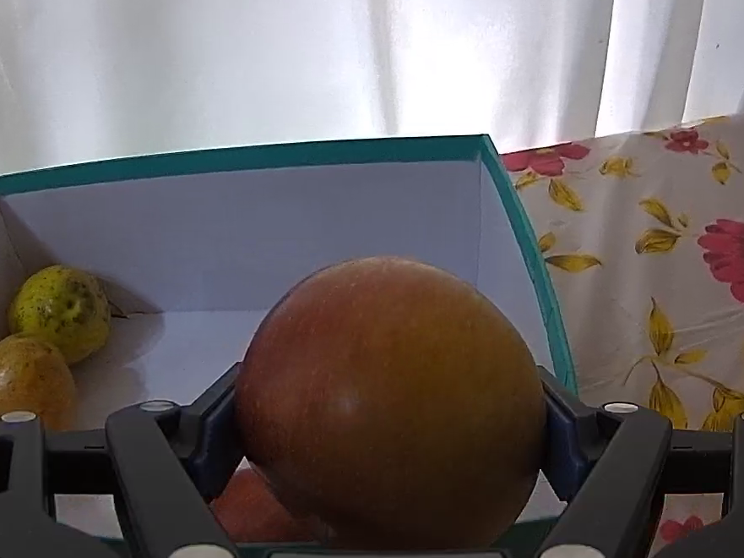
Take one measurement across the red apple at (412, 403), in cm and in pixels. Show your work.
Actual size ≈ 5.3 cm
Edges: (236, 403), (544, 403)
Apparent size = 544 - 236 = 308 px
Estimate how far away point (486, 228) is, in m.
0.322
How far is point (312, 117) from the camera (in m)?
0.465
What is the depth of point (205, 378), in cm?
33.1
